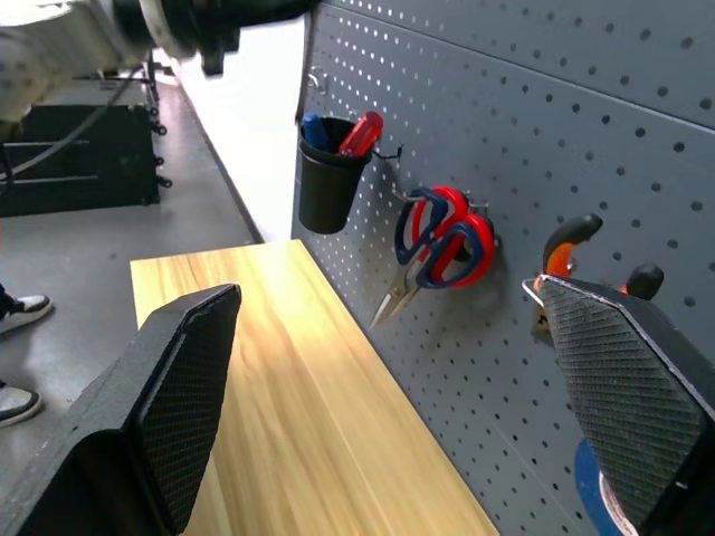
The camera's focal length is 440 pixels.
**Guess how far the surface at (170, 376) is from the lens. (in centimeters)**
6.7

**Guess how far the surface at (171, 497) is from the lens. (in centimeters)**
6.7

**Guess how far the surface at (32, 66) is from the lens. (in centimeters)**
28.7

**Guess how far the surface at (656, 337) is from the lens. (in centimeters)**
7.1

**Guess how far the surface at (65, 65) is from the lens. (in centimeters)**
29.7

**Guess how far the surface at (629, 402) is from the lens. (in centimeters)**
7.3

